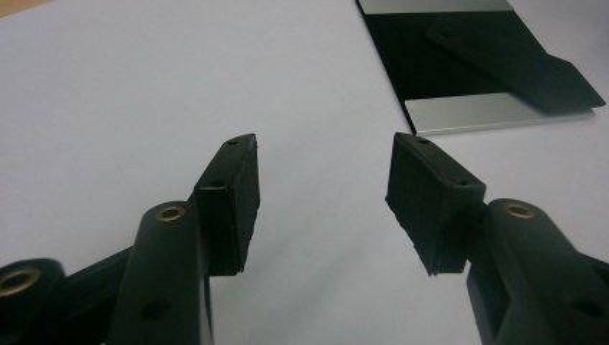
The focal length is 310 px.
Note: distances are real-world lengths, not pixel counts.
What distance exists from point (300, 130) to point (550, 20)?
11.77 inches

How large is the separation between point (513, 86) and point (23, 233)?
348 millimetres

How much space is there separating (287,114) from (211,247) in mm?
154

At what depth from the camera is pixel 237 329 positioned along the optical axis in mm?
155

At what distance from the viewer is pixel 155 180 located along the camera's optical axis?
18.8cm

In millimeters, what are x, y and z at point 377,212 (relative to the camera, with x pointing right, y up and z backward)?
(45, -24, -194)

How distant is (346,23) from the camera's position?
0.278 metres

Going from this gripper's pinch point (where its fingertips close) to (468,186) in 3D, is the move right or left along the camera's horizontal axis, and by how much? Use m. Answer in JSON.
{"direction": "right", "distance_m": 0.036}

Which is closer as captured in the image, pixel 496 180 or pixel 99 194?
pixel 99 194

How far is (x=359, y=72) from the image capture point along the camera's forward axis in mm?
251

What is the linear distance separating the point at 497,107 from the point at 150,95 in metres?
0.262

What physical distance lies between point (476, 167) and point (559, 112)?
103 millimetres

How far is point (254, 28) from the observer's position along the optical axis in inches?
10.35

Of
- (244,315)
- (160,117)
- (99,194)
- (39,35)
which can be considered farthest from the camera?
(39,35)

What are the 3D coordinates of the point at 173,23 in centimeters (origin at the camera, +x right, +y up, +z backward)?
(-10.9, 12.3, -25.6)

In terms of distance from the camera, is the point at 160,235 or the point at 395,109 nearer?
the point at 160,235

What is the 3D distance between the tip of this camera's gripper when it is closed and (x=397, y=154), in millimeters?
27

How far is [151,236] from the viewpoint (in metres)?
0.069

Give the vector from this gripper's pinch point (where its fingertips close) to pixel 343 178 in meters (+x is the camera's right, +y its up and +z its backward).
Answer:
(0.021, -0.009, -0.095)

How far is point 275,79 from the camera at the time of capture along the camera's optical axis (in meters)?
0.237

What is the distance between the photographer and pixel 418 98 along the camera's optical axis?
0.790 ft

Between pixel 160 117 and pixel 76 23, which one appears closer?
pixel 160 117

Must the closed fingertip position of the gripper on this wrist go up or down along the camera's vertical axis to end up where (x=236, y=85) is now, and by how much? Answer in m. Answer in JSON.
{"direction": "up", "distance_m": 0.060}

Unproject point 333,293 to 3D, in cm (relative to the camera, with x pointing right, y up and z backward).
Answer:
(1.6, -6.6, -16.8)

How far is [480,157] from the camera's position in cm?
22.4

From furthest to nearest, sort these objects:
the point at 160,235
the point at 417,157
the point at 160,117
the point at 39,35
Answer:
1. the point at 39,35
2. the point at 160,117
3. the point at 417,157
4. the point at 160,235

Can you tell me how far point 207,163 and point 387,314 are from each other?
137mm
